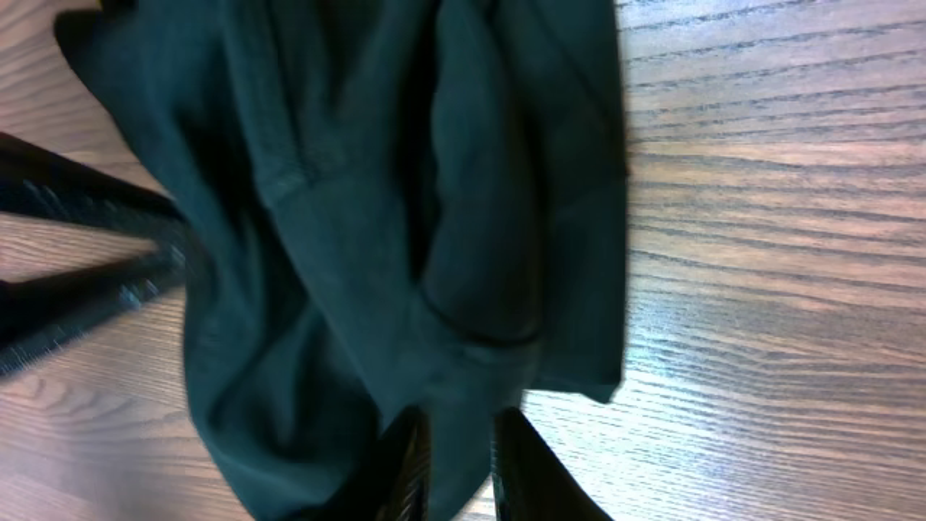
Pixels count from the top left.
Q: Left or right: where is the dark fabric at (374, 138) relative to the jaws? Answer in a sentence.
A: Measured against the claw, the dark fabric at (374, 138) lies left.
Q: How far does the hand have to reach forward to get level with the dark fabric at (374, 138)? Roughly is fine. Answer in a sentence.
A: The forward distance from the fingertips along the approach axis to the dark fabric at (374, 138) is 11cm.
